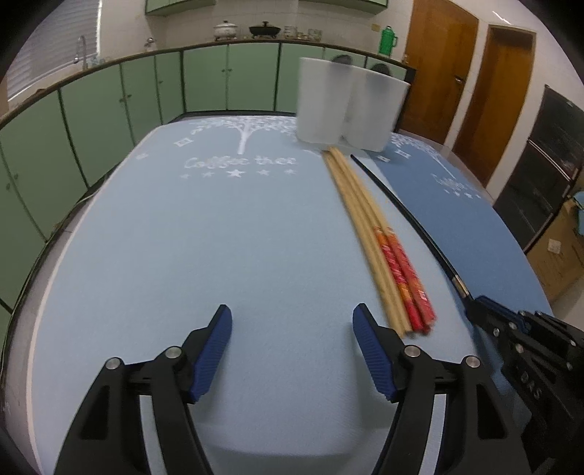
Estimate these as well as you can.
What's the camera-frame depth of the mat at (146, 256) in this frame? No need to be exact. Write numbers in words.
fourteen centimetres
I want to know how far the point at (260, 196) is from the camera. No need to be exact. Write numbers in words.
twenty centimetres
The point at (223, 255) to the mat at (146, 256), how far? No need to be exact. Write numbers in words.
six centimetres
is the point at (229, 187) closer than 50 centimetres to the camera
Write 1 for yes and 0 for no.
1
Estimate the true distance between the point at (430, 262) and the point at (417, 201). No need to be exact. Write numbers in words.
nine centimetres
